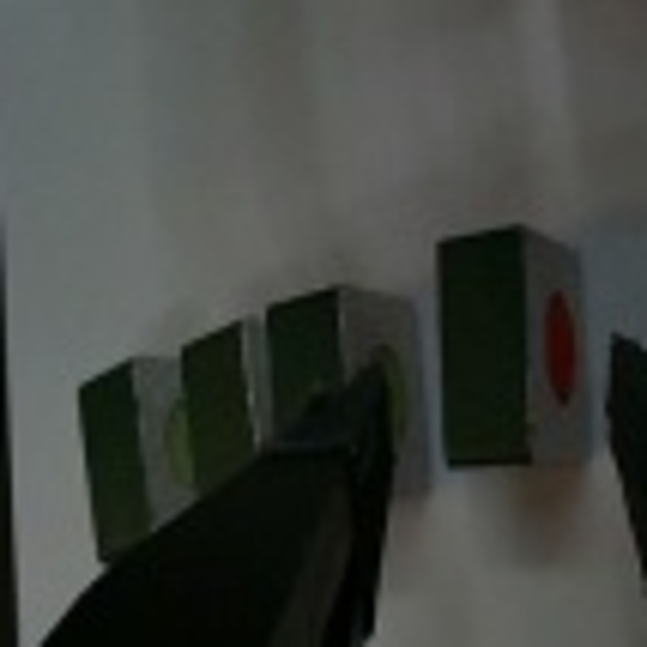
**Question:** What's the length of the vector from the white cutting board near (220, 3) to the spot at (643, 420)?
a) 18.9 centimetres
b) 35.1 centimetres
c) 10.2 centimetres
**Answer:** a) 18.9 centimetres

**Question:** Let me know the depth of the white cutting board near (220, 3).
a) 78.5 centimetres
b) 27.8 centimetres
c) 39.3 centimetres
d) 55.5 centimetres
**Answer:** b) 27.8 centimetres

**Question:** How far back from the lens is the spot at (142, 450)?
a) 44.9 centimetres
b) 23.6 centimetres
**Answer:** b) 23.6 centimetres

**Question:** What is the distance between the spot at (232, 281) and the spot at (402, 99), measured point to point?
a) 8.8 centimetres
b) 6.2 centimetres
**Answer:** b) 6.2 centimetres

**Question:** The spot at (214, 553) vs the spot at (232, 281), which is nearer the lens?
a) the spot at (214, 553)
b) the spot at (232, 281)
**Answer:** a) the spot at (214, 553)

